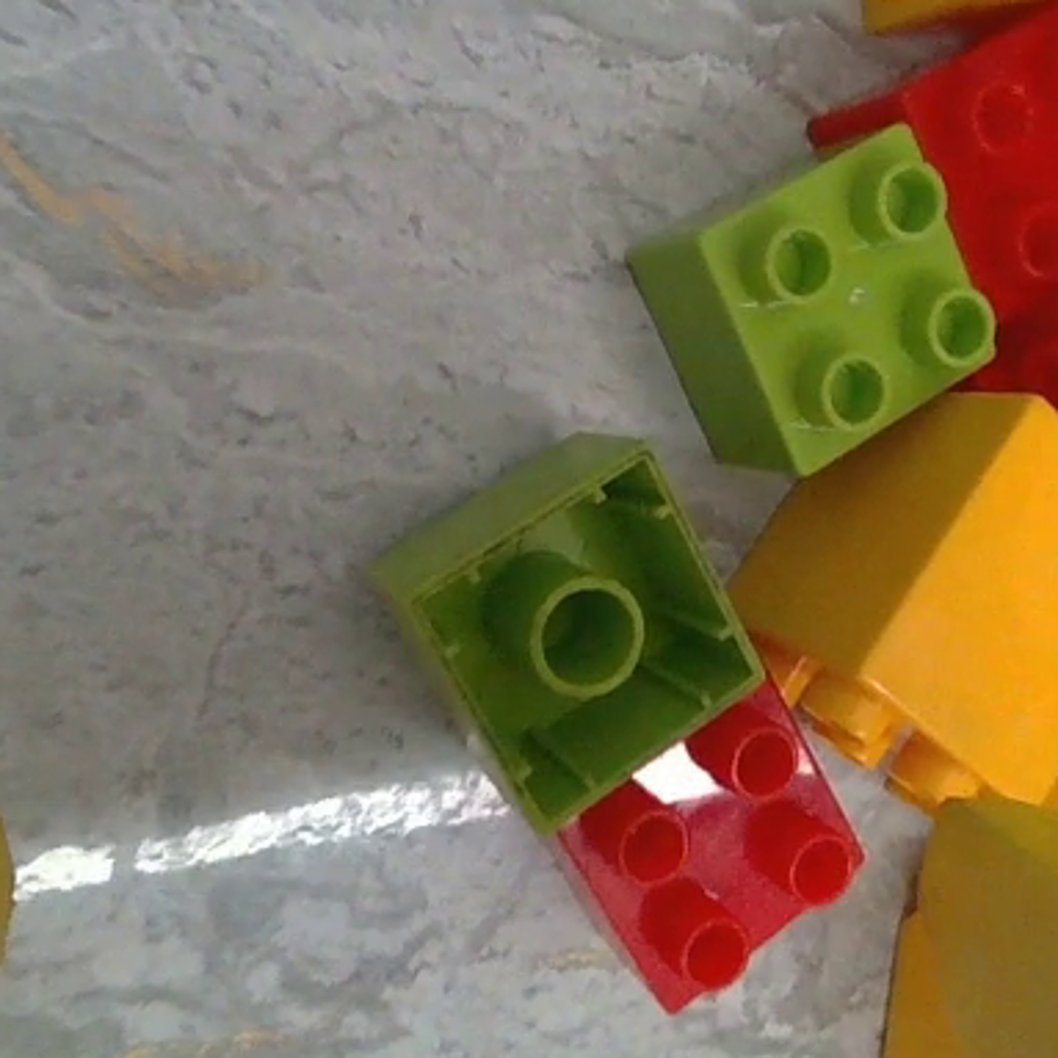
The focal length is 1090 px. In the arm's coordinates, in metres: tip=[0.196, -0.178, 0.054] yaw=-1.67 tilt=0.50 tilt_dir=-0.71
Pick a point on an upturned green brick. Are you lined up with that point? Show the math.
Upturned green brick: at (578, 622)
Going straight down, the gripper lands at: (360, 724)
Offset right in the picture: about 0.022 m
Offset up in the picture: about 0.014 m
Picture right, in the arm's axes = (cos(yaw), sin(yaw)) = (cos(-1.67), sin(-1.67)) = (-0.099, -0.995)
Picture up, in the arm's axes = (-sin(yaw), cos(yaw)) = (0.995, -0.099)
Move = offset right * picture right + offset up * picture up = 0.022 * (-0.099, -0.995) + 0.014 * (0.995, -0.099) = (0.012, -0.023) m
Target = tip + move = (0.196, -0.178) + (0.012, -0.023) = (0.208, -0.201) m
Distance to move = sqrt(0.012^2 + (-0.023)^2) = 0.026 m
Lined up (within 0.02 m)? 0.026 >= 0.02, so no
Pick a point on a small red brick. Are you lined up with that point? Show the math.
Small red brick: at (711, 852)
Going straight down, the gripper lands at: (360, 724)
Offset right in the picture: about 0.039 m
Offset up in the picture: about -0.014 m
Picture right, in the arm's axes = (cos(yaw), sin(yaw)) = (cos(-1.67), sin(-1.67)) = (-0.099, -0.995)
Picture up, in the arm's axes = (-sin(yaw), cos(yaw)) = (0.995, -0.099)
Move = offset right * picture right + offset up * picture up = 0.039 * (-0.099, -0.995) + (-0.014) * (0.995, -0.099) = (-0.018, -0.037) m
Target = tip + move = (0.196, -0.178) + (-0.018, -0.037) = (0.178, -0.215) m
Distance to move = sqrt((-0.018)^2 + (-0.037)^2) = 0.041 m
Lined up (within 0.02 m)? 0.041 >= 0.02, so no
